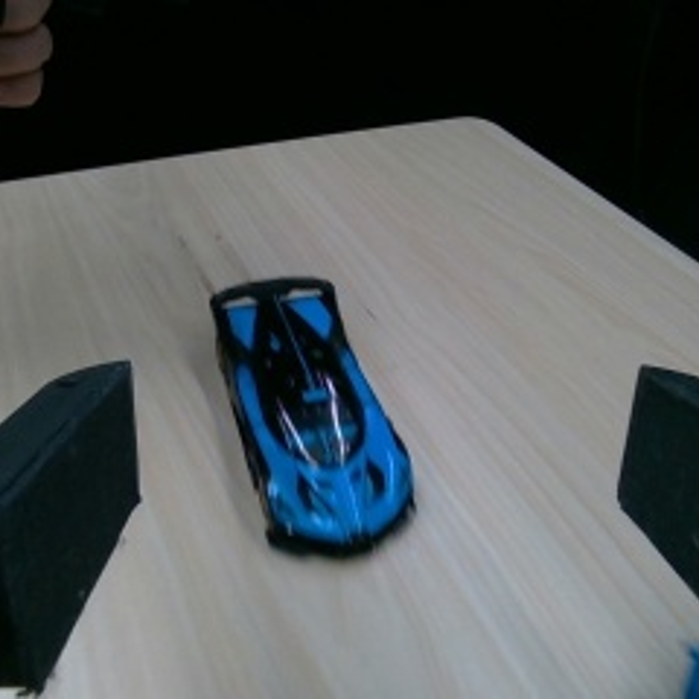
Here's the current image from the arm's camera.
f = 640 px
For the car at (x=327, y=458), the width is 0.064 m.
